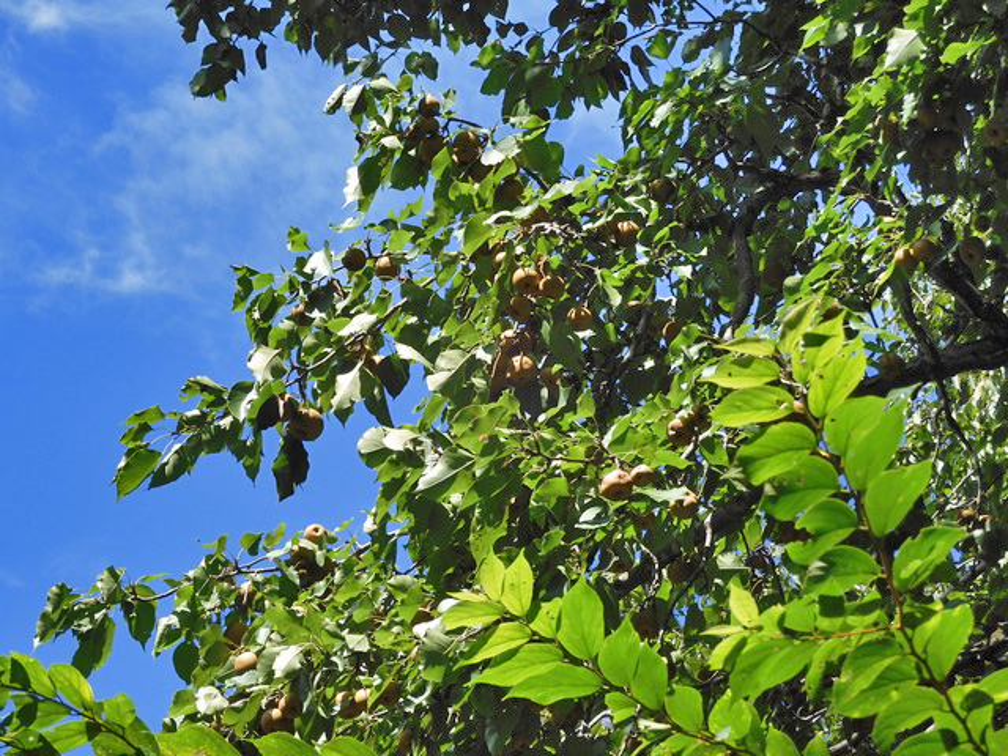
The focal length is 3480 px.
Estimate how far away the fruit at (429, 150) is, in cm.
675.0
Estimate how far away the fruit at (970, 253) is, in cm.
670.0
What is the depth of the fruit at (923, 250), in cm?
670.0
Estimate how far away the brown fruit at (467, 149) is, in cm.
630.0
